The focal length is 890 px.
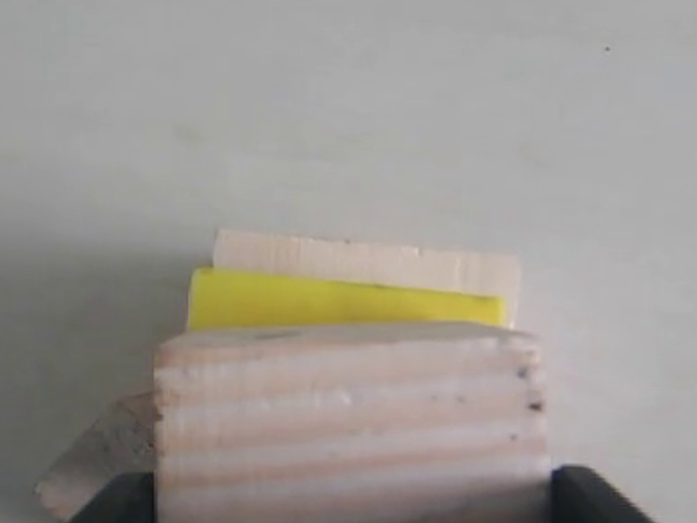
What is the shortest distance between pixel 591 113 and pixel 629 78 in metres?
0.02

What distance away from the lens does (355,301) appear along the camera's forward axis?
171 mm

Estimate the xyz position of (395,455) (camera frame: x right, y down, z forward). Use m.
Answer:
(0.006, 0.023, 0.107)

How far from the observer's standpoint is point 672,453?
30.0 cm

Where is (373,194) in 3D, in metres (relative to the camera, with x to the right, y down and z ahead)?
(0.009, -0.024, 0.317)

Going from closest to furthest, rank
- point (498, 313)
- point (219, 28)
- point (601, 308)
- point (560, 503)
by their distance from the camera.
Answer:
point (560, 503) < point (498, 313) < point (601, 308) < point (219, 28)

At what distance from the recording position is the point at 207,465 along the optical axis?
0.10m

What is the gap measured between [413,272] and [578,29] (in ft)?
0.45

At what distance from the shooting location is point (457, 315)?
16.9cm

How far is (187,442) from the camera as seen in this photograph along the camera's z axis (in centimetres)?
10.5

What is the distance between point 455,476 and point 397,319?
0.06m

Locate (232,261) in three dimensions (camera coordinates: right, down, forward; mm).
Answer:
(-30, 0, 232)

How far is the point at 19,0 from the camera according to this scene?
0.34m

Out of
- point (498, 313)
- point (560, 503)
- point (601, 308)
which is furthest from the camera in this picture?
point (601, 308)

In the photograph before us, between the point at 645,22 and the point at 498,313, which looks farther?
the point at 645,22

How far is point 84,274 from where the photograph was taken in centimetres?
32.4

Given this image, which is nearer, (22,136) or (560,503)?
(560,503)

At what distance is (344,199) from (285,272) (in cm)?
9.2

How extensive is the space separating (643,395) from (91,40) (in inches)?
9.21

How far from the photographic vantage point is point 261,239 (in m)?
0.23

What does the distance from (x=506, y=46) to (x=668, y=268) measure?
0.10 metres

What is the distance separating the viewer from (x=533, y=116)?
31.5 cm

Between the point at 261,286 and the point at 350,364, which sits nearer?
the point at 350,364
